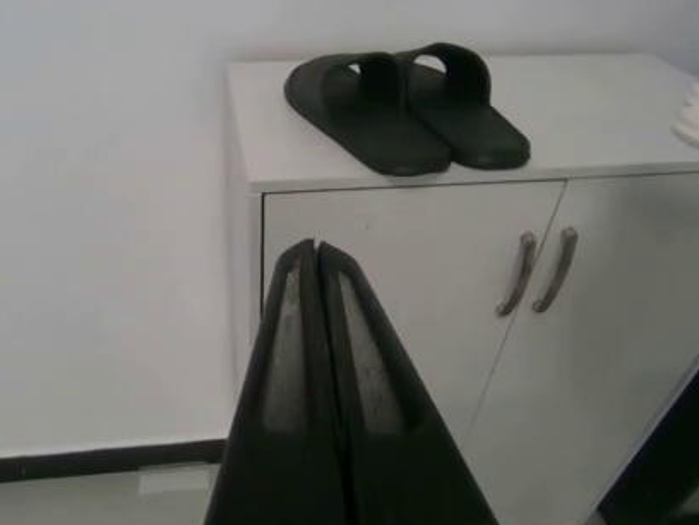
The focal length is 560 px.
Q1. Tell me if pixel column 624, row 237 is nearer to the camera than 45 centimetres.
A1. No

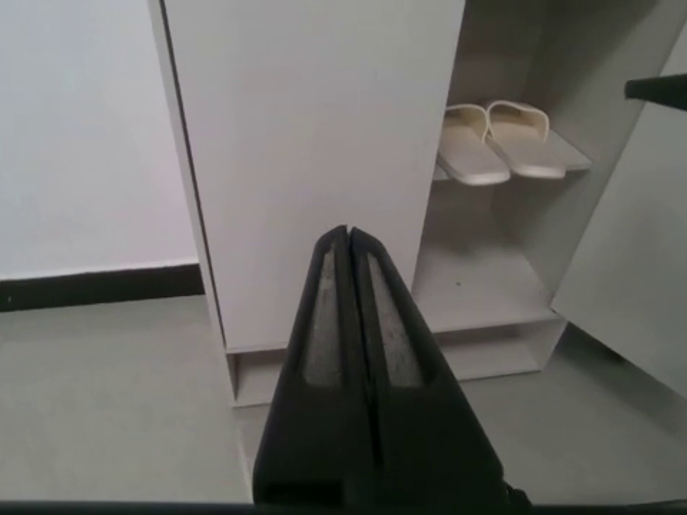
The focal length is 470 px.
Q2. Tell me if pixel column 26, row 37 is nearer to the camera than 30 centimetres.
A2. No

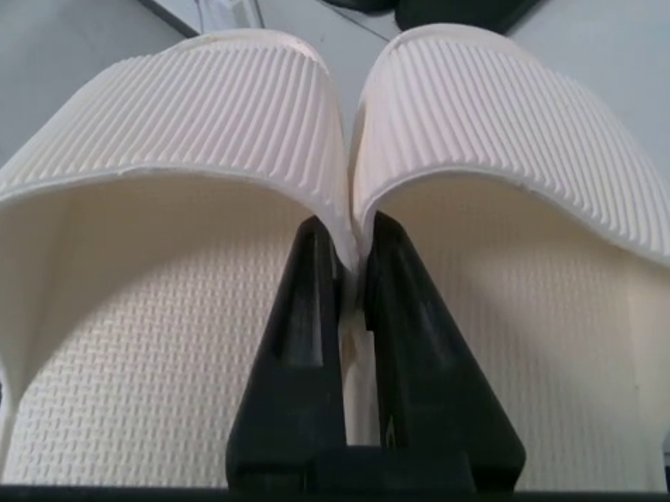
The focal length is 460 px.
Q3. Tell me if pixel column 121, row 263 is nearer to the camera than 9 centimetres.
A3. No

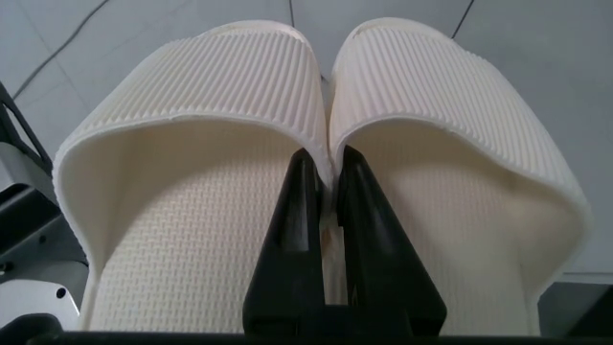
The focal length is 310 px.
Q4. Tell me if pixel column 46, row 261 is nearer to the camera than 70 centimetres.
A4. Yes

